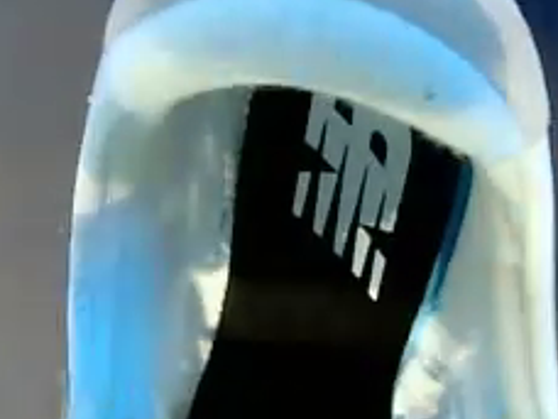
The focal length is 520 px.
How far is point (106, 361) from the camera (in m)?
0.099
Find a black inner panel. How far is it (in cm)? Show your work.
Pixel: (319, 295)
Endpoints: (219, 319), (402, 355)
Apparent size = √((402 − 219)² + (355 − 319)²) = 187 px
Physical size ≈ 5.2 cm
Depth = focal length × physical size / apparent size = 520 × 5.2 / 187 = 14.5 cm
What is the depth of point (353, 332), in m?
0.136
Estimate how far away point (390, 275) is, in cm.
12.8
